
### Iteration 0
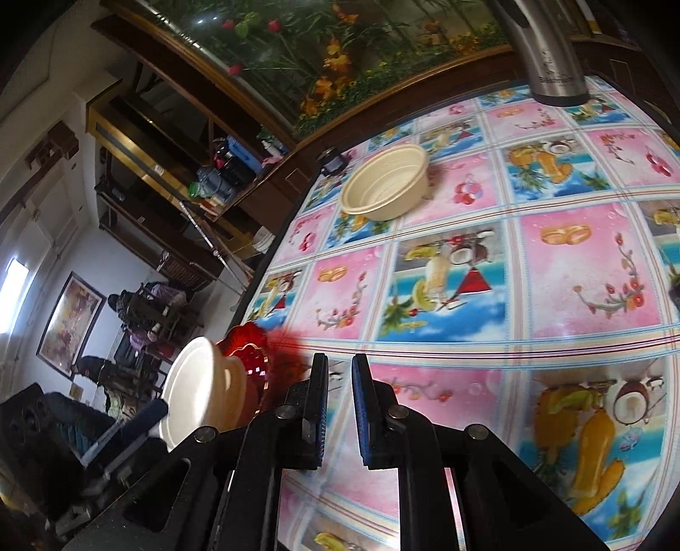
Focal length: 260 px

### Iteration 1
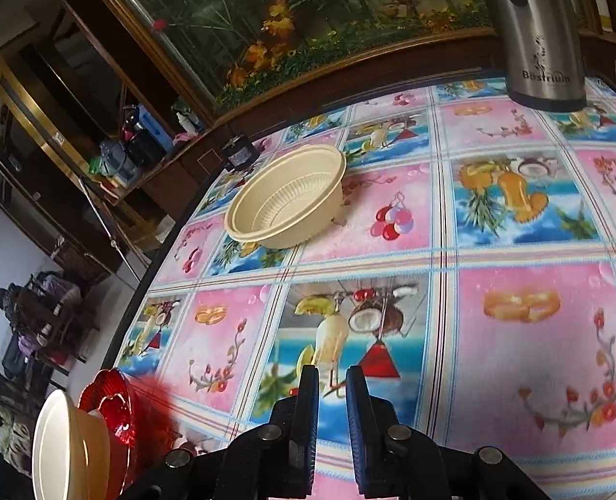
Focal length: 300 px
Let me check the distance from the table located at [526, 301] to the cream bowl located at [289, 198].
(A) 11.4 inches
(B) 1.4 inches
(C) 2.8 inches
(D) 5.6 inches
A
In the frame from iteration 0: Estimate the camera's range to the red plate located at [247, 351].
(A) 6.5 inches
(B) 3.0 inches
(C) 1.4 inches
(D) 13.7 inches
D
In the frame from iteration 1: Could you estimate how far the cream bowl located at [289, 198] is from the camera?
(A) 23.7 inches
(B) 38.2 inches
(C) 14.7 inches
C
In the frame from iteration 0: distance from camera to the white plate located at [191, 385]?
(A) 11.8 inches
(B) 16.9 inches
A
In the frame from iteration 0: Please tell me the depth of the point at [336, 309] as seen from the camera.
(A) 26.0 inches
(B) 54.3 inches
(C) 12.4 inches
C
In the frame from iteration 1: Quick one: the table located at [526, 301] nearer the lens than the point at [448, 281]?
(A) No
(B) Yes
B
